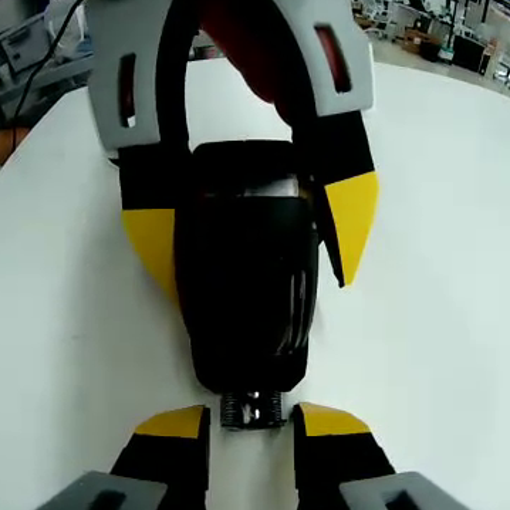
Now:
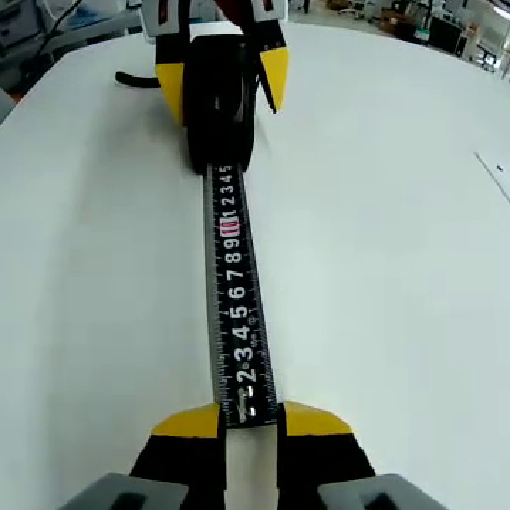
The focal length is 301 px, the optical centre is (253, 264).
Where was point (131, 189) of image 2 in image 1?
[121, 400]
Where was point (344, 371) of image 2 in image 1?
out of view
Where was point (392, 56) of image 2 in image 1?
[451, 105]
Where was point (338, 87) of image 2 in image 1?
[407, 175]
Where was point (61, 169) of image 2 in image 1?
[31, 327]
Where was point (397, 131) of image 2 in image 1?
[484, 258]
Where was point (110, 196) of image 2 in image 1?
[94, 405]
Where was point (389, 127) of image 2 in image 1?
[476, 251]
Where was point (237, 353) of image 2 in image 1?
out of view
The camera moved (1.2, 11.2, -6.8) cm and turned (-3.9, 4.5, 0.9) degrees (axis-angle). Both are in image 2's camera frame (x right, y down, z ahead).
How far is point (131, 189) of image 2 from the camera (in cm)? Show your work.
Match in image 1: (121, 400)
Lens distortion: too large to triangulate
Estimated depth ≈ 19.4 cm
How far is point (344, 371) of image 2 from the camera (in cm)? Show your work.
Match in image 1: out of view, so can't triangulate
Estimated depth ≈ 13.8 cm
